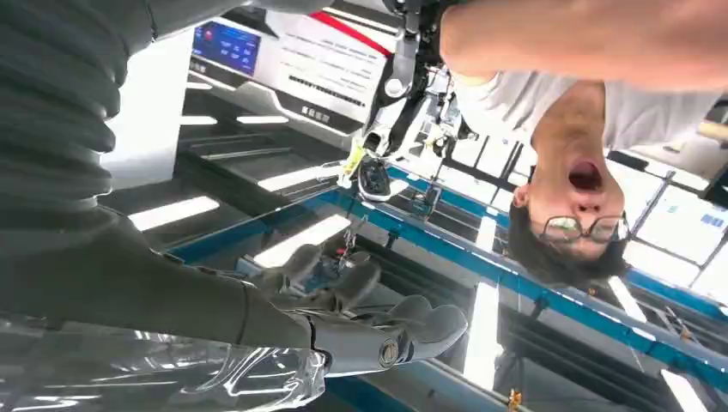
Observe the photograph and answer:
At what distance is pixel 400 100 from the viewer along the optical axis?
5.739ft

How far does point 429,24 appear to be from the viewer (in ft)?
5.703

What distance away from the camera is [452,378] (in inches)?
92.13

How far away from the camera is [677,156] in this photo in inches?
93.91

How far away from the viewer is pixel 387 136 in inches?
71.98

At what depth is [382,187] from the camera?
2132 millimetres

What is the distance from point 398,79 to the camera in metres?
1.708

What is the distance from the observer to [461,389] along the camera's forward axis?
2319 millimetres
